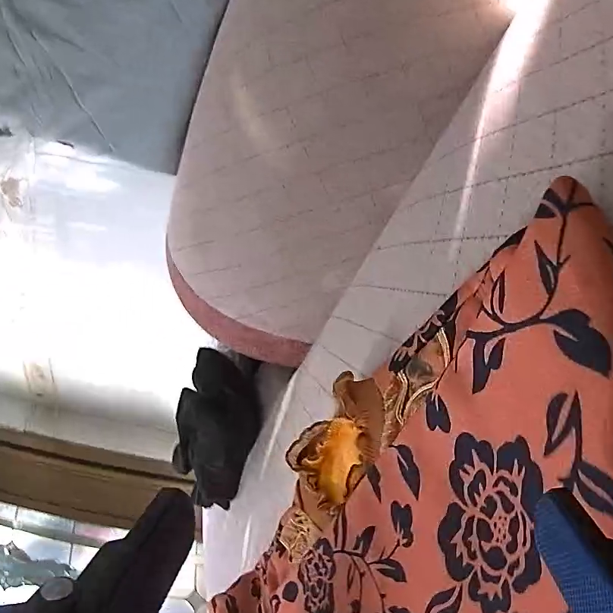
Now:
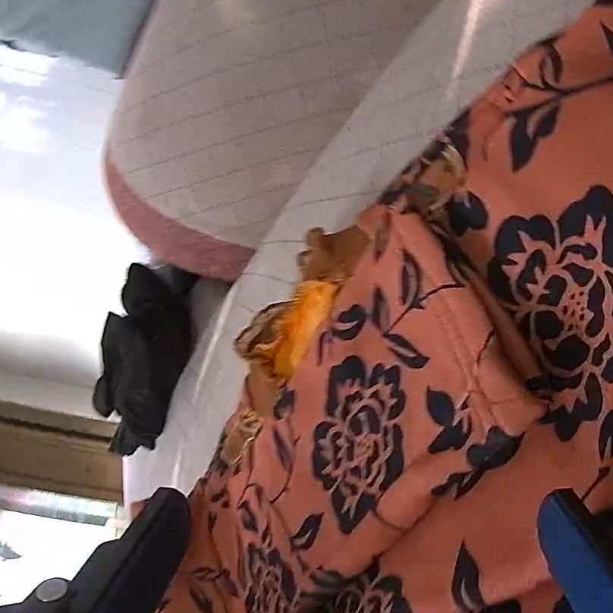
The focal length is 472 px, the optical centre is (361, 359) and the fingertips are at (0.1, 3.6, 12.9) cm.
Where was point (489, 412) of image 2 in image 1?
[444, 579]
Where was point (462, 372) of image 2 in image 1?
[432, 544]
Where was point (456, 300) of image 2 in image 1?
[429, 486]
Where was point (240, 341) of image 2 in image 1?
[290, 454]
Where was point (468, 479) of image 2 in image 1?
out of view
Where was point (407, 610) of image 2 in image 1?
out of view
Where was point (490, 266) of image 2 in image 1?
[451, 467]
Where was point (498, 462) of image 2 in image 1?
out of view
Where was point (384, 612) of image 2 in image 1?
out of view
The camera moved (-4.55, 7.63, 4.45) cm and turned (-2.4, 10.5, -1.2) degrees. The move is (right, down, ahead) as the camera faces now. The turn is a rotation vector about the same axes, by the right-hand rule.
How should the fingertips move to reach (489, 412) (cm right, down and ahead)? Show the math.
Same point in image 1: (444, 579)
Lens distortion: too large to triangulate
Estimated depth ≈ 14.9 cm
Right of the camera ≈ 4.2 cm
Down from the camera ≈ 1.7 cm
From the fingertips = (right, down, depth) - fingertips = (4.2, 1.7, 14.9) - (0.1, 3.6, 12.9) = (4.1, -1.9, 2.0) cm
Between the fingers? no
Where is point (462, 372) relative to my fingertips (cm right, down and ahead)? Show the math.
Same point in image 1: (432, 544)
Lens distortion: too large to triangulate
Estimated depth ≈ 16.6 cm
Right of the camera = (x - centre x) · depth / focal length = (462 - 361) · 16.6 / 472 = 3.6 cm
Down from the camera = (y - centre y) · depth / focal length = (372 - 359) · 16.6 / 472 = 0.5 cm
From the fingertips = (right, down, depth) - fingertips = (3.6, 0.5, 16.6) - (0.1, 3.6, 12.9) = (3.5, -3.1, 3.7) cm
Between the fingers? no
